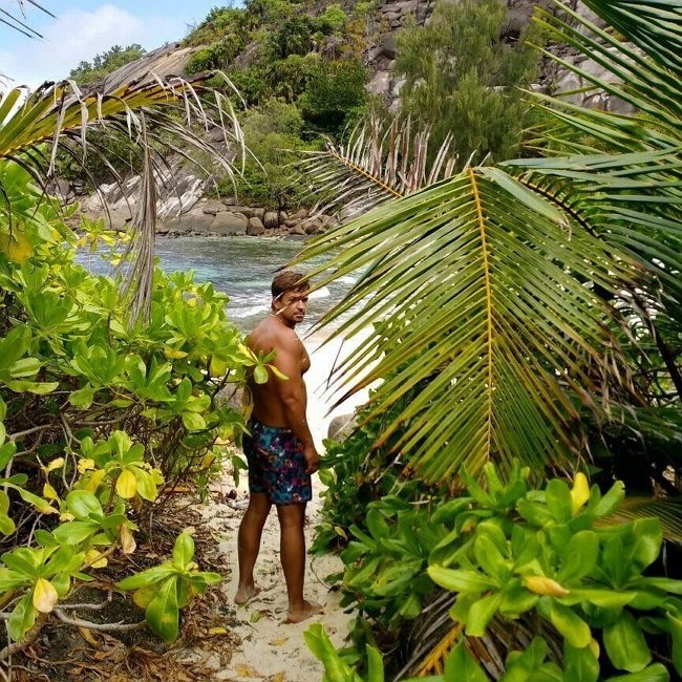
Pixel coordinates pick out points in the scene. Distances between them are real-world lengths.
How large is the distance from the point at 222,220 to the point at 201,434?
31971 millimetres

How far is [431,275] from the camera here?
4.09 feet

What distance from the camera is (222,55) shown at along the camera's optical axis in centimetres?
5822

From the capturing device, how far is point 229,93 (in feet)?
6.73

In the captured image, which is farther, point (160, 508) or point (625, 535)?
point (160, 508)

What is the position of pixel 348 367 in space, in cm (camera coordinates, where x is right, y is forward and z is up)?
(2, 118, -5)

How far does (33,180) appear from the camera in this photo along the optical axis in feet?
7.47

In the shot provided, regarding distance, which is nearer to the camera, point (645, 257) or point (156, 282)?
point (645, 257)

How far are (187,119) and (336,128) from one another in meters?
42.3

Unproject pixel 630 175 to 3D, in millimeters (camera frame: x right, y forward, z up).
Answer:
(678, 1431, 387)

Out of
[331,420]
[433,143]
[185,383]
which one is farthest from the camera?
[433,143]

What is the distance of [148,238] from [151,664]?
164cm

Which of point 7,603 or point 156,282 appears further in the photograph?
point 156,282

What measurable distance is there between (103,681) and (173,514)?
4.20 ft

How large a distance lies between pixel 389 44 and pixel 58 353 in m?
47.8

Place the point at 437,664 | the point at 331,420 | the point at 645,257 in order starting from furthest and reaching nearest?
the point at 331,420
the point at 645,257
the point at 437,664

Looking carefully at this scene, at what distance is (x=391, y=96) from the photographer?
40.0 m

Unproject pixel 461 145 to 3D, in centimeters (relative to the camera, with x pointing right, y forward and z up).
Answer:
(528, 2680, 859)

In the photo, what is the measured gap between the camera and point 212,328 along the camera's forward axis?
2393mm

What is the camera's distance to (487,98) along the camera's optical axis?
87.3 ft

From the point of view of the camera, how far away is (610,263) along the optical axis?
1.23m

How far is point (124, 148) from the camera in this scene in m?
1.78

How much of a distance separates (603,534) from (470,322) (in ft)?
1.63
